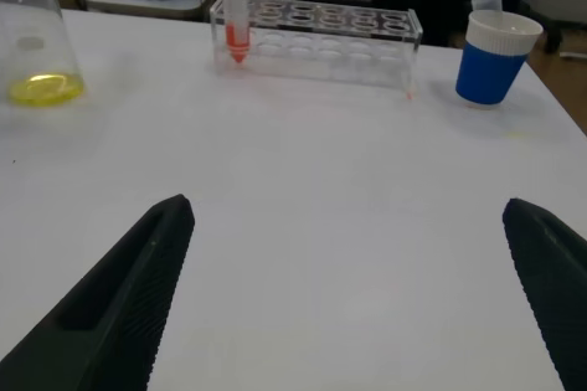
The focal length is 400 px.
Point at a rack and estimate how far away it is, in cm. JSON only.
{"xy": [322, 30], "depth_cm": 48.0}
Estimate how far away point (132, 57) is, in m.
0.51
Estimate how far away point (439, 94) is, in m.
0.51
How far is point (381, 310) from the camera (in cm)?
26.8
